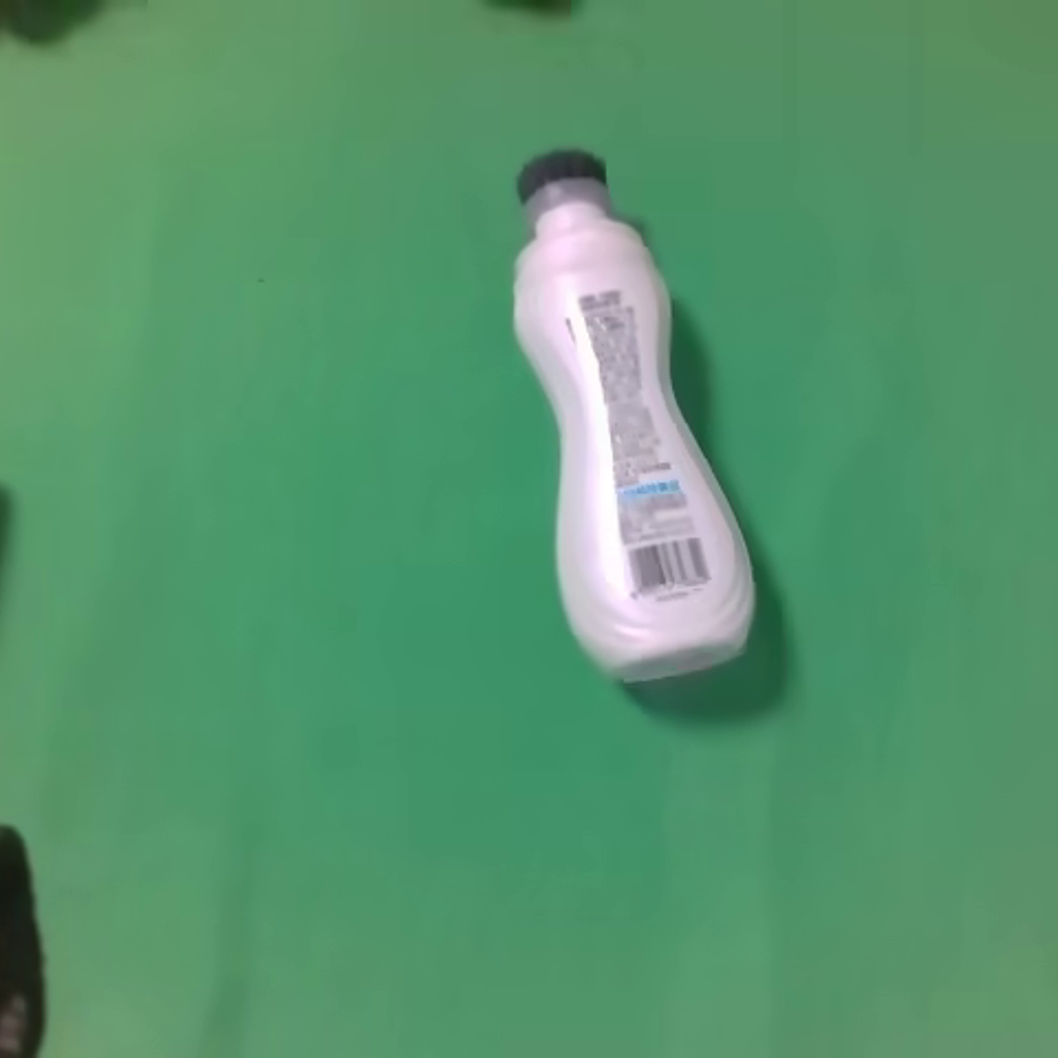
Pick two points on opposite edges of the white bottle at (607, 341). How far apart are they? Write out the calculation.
Physical size ≈ 14.5 cm
Endpoints: (570, 152), (674, 673)
Size in the image = sqrt((674 - 570)^2 + (673 - 152)^2) = 531 px
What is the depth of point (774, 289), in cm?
39.1
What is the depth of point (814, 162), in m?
0.40
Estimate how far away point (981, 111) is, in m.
0.41
